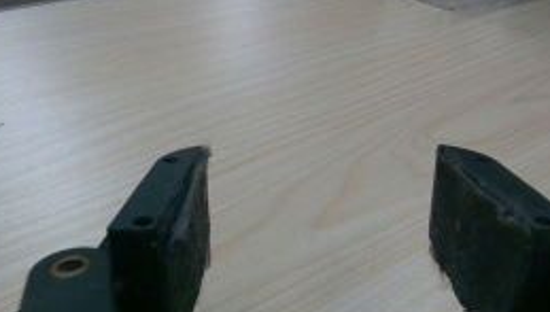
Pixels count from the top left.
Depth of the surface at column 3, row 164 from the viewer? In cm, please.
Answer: Its depth is about 21.5 cm.
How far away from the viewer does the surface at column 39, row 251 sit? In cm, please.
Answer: Maybe 17.2 cm.
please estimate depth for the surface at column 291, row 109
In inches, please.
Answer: The surface at column 291, row 109 sits about 10.2 in away.
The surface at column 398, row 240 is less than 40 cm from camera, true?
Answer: yes
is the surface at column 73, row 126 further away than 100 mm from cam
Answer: yes
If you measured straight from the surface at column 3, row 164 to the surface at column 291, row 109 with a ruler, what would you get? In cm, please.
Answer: ~14.6 cm
